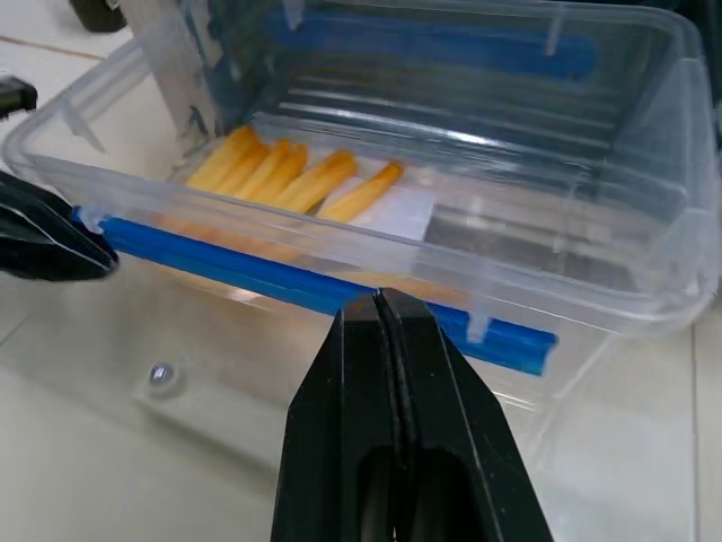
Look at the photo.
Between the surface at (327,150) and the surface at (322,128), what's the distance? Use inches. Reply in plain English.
The surface at (322,128) lies at a distance from the surface at (327,150) of about 0.8 inches.
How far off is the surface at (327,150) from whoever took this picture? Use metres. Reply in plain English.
The surface at (327,150) has a depth from the camera of 0.244 metres.
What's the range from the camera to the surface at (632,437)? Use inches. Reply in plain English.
In camera coordinates, the surface at (632,437) has a depth of 6.4 inches.
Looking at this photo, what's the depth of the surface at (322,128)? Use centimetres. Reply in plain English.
The camera is separated from the surface at (322,128) by 25.4 centimetres.
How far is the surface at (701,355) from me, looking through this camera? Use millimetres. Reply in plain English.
The camera sees the surface at (701,355) at a depth of 178 millimetres.
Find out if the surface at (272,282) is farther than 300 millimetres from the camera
no
